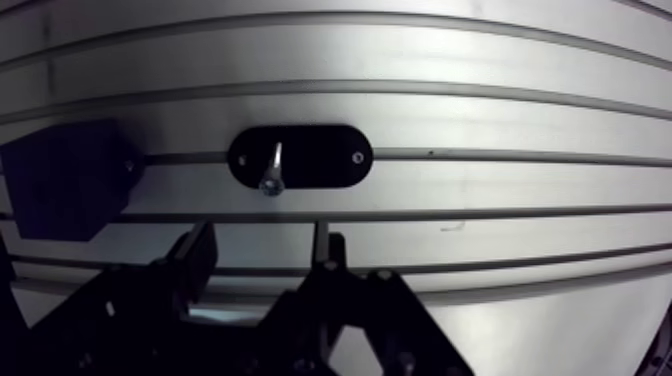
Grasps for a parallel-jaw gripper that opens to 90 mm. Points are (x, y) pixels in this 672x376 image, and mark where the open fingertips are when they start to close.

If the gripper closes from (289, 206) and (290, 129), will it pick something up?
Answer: Yes

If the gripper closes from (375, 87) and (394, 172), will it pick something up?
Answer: No

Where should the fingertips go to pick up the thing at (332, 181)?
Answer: [[267, 121], [297, 209]]

